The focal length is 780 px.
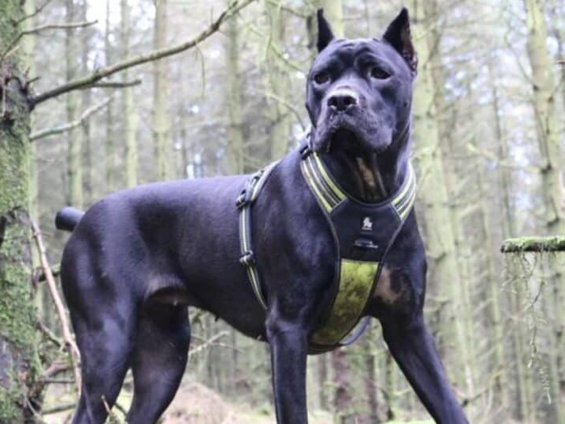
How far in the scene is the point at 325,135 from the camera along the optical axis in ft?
10.6

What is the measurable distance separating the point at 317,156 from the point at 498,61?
49.5 ft

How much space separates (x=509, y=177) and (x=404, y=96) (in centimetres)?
2228

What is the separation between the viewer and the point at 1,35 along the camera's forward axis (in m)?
4.83

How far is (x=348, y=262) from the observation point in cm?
341

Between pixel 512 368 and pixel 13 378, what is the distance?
940 inches

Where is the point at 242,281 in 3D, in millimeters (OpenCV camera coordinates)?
(-209, 369, 4129)

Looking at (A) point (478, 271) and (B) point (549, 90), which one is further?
(A) point (478, 271)

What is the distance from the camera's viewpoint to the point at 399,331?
12.1 ft

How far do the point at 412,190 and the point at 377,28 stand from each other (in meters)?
11.9

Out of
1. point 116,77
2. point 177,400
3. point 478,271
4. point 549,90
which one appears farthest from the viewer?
point 478,271

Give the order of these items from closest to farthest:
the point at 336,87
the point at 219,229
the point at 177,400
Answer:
the point at 336,87 → the point at 219,229 → the point at 177,400

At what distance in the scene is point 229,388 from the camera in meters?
24.6

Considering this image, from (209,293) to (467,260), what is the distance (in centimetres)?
1579

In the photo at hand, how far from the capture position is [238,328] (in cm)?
438

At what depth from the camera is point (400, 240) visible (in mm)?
3532

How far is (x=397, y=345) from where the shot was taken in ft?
12.2

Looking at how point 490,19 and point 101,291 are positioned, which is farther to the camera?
point 490,19

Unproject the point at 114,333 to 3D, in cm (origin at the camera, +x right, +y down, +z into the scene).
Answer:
(-93, 67, 435)

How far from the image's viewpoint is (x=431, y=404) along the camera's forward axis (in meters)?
3.54

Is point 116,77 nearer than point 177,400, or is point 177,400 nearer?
point 177,400

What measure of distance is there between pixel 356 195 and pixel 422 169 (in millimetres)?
6966

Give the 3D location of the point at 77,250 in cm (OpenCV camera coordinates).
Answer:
(-121, 23, 466)
